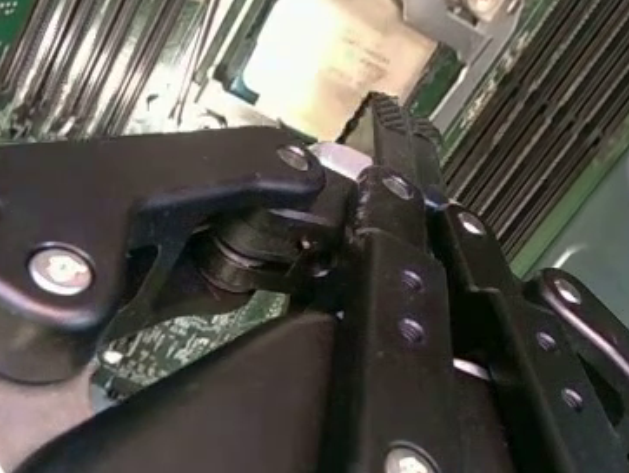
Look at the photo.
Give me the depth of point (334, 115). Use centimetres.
19.1
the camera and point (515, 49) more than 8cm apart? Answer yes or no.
Yes
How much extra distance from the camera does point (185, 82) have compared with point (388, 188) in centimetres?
6.5
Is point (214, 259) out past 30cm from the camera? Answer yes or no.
No
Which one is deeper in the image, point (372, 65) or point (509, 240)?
point (509, 240)
